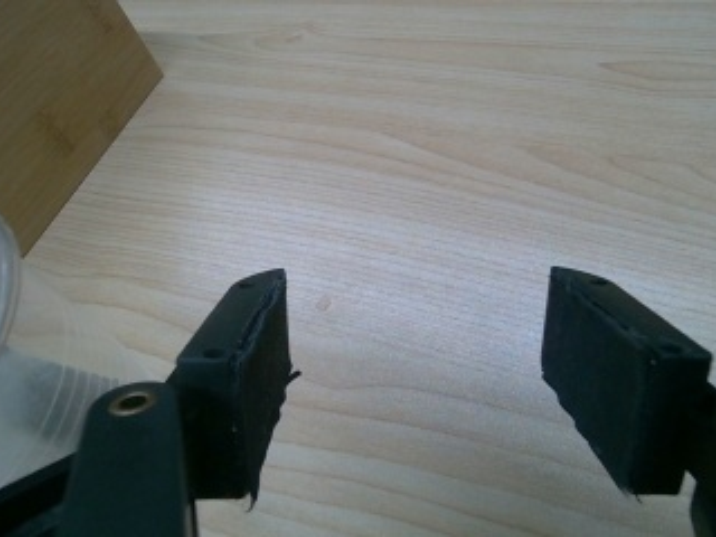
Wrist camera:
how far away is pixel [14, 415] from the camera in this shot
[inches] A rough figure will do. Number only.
5
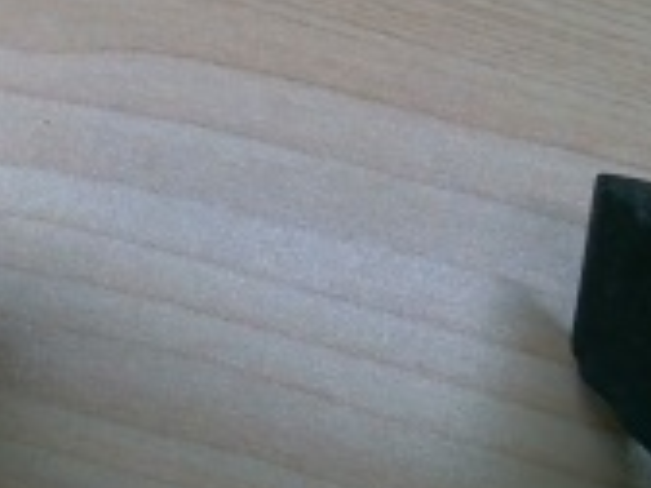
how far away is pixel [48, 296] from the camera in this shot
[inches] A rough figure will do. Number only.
4
